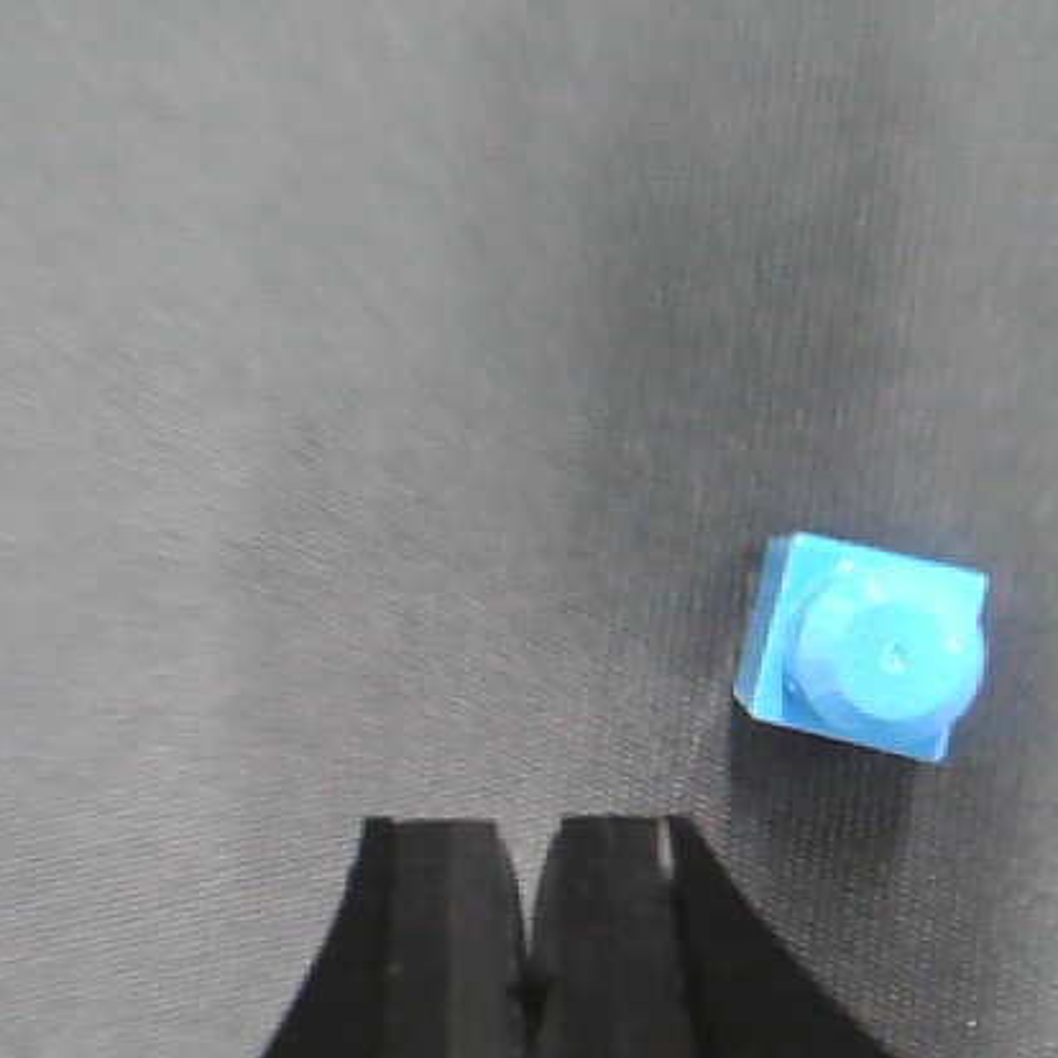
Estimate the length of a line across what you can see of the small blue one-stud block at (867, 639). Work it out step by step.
Real span ≈ 3.1 cm
Edge pixels: (843, 740), (889, 551)
Span in pixels = √((889 - 843)² + (740 - 551)²) = 195 px
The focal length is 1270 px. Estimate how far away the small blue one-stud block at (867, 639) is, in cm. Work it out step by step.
Distance = focal length × real span / span in pixels = 1270 × 3.1 / 195 = 20.2 cm
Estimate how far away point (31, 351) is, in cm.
24.6
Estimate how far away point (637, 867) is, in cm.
10.5
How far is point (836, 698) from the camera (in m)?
0.20
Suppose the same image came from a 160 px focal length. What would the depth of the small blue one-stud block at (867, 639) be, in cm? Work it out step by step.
Distance = focal length × real span / span in pixels = 160 × 3.1 / 195 = 2.5 cm
